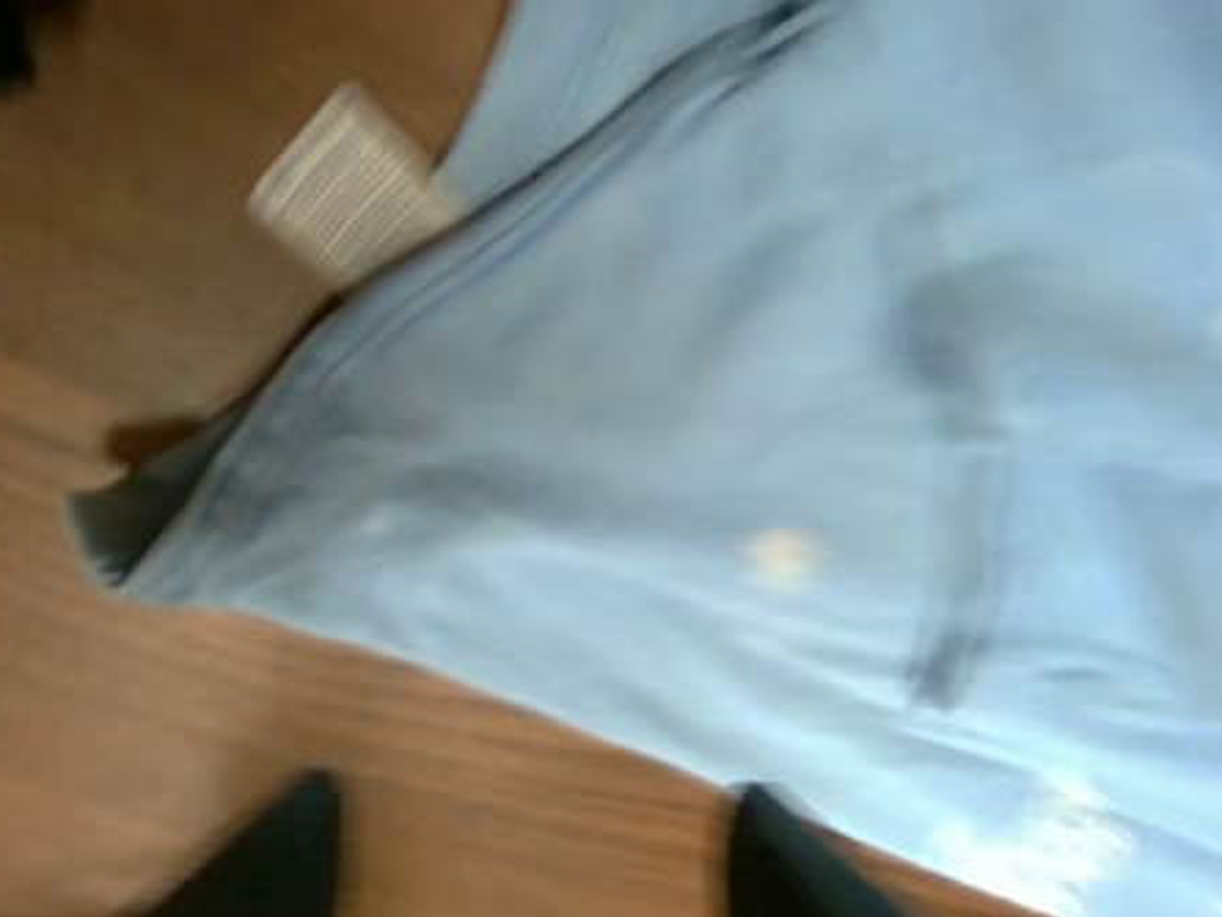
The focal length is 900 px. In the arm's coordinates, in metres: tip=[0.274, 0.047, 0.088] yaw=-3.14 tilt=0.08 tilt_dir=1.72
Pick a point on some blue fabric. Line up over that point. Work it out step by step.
Blue fabric: at (772, 458)
Spot straight below the gripper: (530, 416)
Offset right in the picture ≈ 0.050 m
Offset up in the picture ≈ -0.009 m
Picture right, in the arm's axes = (cos(yaw), sin(yaw)) = (cos(-3.14), sin(-3.14)) = (-1.000, -0.002)
Picture up, in the arm's axes = (-sin(yaw), cos(yaw)) = (0.002, -1.000)
Move = offset right × picture right + offset up × picture up = 0.050 × (-1.000, -0.002) + (-0.009) × (0.002, -1.000) = (-0.050, 0.009) m
Goal = tip + move = (0.274, 0.047) + (-0.050, 0.009) = (0.224, 0.056) m
Length of the move = √((-0.050)² + 0.009²) = 0.051 m
Lined up before the move (within 0.02 m)? 0.051 ≥ 0.02, so no
